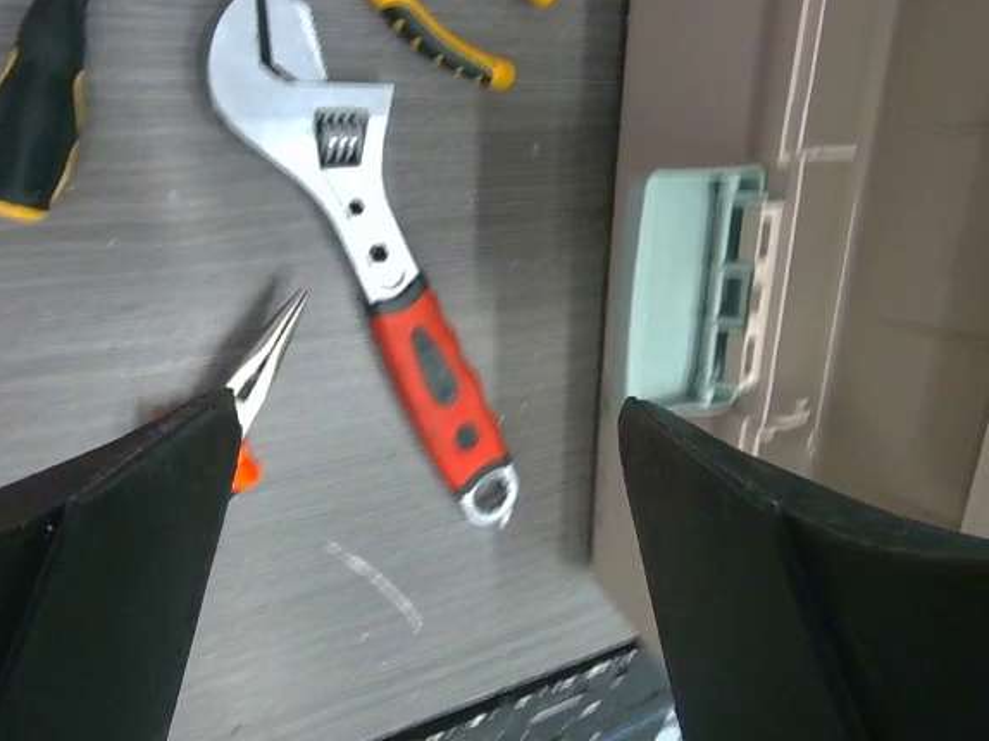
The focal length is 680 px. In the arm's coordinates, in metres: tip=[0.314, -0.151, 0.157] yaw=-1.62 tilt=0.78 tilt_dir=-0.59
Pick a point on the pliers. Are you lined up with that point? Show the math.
Pliers: pixel (397, 9)
Where the gripper would land if it went straight down: (275, 298)
Gap right in the picture ≈ 0.045 m
Gap up in the picture ≈ 0.108 m
Picture right, in the arm's axes = (cos(yaw), sin(yaw)) = (cos(-1.62), sin(-1.62)) = (-0.049, -0.999)
Picture up, in the arm's axes = (-sin(yaw), cos(yaw)) = (0.999, -0.049)
Move = gap right × picture right + gap up × picture up = 0.045 × (-0.049, -0.999) + 0.108 × (0.999, -0.049) = (0.106, -0.050) m
Goal = tip + move = (0.314, -0.151) + (0.106, -0.050) = (0.420, -0.201) m
Length of the move = √(0.106² + (-0.050)²) = 0.117 m
Lined up (within 0.02 m)? 0.117 ≥ 0.02, so no
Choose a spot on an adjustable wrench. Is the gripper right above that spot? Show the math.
Adjustable wrench: pixel (317, 128)
Where the gripper would land if it went straight down: (275, 298)
Gap right in the picture ≈ 0.014 m
Gap up in the picture ≈ 0.065 m
Picture right, in the arm's axes = (cos(yaw), sin(yaw)) = (cos(-1.62), sin(-1.62)) = (-0.049, -0.999)
Picture up, in the arm's axes = (-sin(yaw), cos(yaw)) = (0.999, -0.049)
Move = gap right × picture right + gap up × picture up = 0.014 × (-0.049, -0.999) + 0.065 × (0.999, -0.049) = (0.064, -0.017) m
Goal = tip + move = (0.314, -0.151) + (0.064, -0.017) = (0.378, -0.168) m
Length of the move = √(0.064² + (-0.017)²) = 0.066 m
Lined up (within 0.02 m)? 0.066 ≥ 0.02, so no
